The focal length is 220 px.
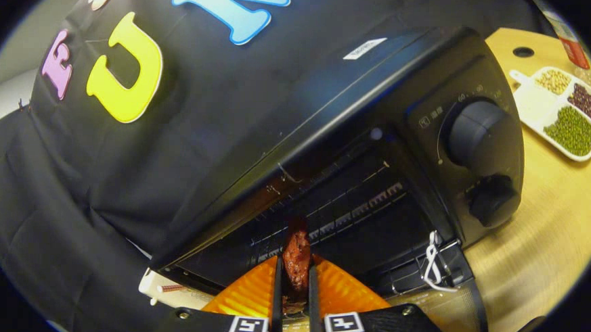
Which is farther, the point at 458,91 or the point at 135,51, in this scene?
the point at 135,51

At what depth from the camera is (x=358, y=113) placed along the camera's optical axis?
0.247 ft

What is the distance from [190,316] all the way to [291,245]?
0.076m

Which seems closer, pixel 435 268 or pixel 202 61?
pixel 435 268

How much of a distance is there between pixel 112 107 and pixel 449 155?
76.7cm

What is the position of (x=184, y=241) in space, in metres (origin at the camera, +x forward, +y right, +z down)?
(0.140, -0.083, 0.064)

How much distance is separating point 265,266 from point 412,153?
107 mm

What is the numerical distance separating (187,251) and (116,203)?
76.2cm

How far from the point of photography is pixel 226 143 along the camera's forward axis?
556 millimetres

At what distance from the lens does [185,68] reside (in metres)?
0.437

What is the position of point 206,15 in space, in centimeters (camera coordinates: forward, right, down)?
(36.2, -20.6, -40.4)

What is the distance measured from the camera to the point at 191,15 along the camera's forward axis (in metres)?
0.357

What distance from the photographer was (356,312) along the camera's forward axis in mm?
63

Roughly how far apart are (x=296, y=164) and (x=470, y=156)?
7.8 centimetres

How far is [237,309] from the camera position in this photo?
7.2cm

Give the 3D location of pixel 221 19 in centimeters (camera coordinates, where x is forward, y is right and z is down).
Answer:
(37.2, -17.0, -38.6)

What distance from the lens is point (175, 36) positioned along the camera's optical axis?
0.385 metres

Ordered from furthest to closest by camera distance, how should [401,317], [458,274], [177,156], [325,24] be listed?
[177,156], [325,24], [458,274], [401,317]

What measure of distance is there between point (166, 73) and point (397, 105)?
578 mm

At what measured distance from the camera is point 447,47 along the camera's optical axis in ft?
0.177

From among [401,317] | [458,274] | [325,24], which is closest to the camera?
[401,317]

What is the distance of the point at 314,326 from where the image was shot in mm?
60
